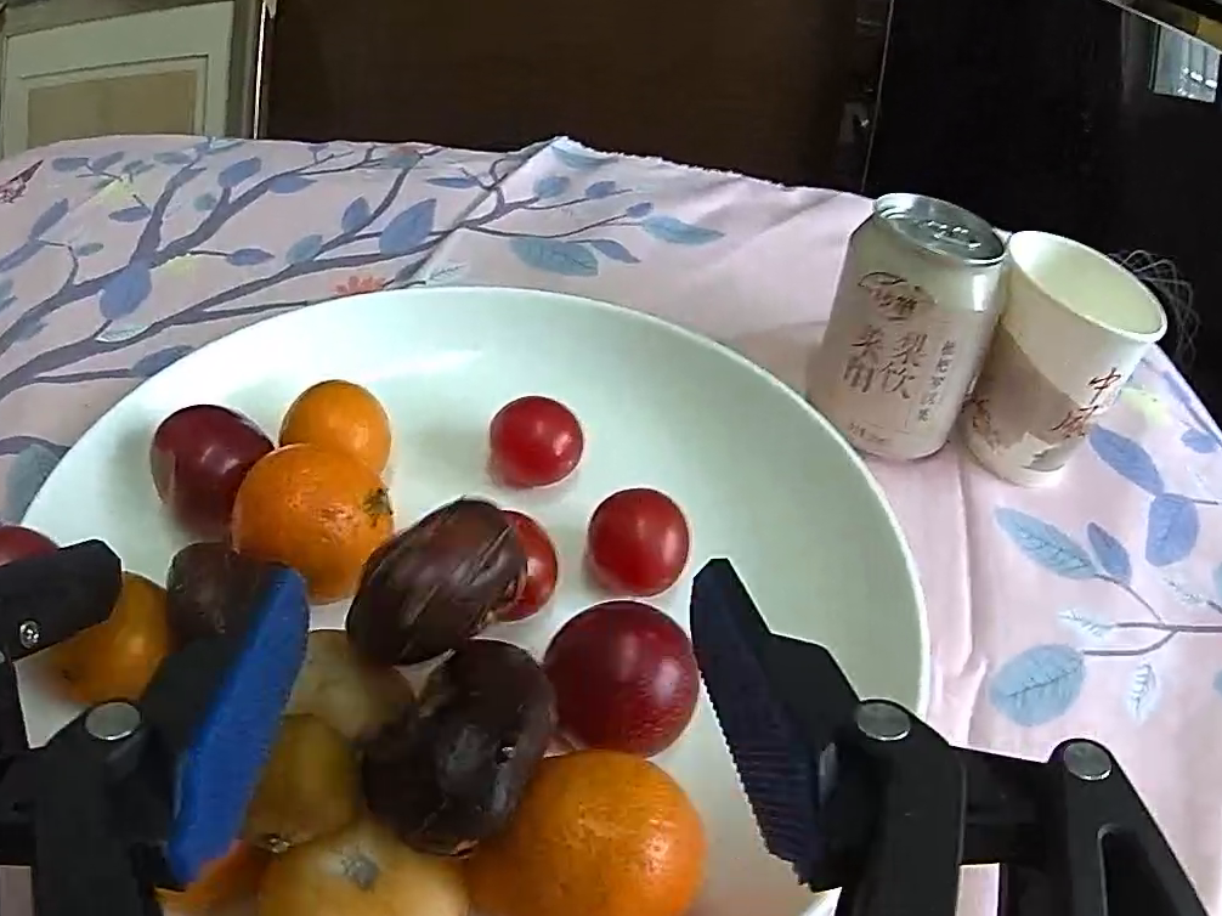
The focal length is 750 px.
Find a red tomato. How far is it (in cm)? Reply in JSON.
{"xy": [533, 435], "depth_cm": 23.5}
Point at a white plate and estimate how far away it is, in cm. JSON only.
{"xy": [675, 413], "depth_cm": 25.9}
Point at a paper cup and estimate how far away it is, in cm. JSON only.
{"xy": [1080, 320], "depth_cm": 19.7}
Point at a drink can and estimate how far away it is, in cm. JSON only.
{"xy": [918, 298], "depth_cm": 22.5}
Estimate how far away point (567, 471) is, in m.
0.238
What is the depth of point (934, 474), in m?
0.255
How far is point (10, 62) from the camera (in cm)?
105.0
